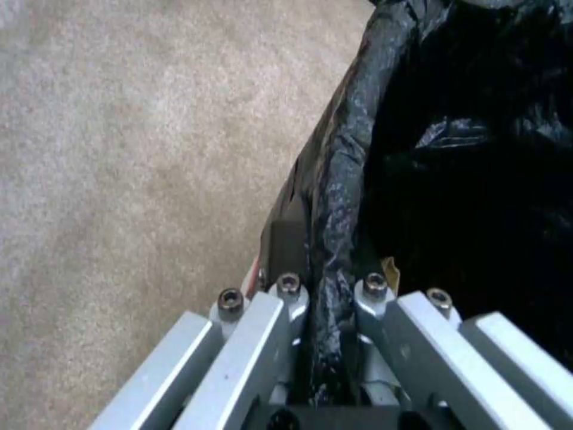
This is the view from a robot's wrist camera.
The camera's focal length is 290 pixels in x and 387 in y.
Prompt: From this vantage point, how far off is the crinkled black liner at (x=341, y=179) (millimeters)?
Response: 104 millimeters

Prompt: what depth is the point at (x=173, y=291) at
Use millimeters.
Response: 348 millimeters

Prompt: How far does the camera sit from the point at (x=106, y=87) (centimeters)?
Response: 41.2 centimeters

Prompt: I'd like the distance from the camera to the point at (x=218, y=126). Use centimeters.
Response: 47.7 centimeters

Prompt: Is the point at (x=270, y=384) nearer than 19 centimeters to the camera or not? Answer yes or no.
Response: yes

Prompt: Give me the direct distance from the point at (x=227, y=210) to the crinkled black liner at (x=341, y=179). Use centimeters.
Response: 33.7 centimeters

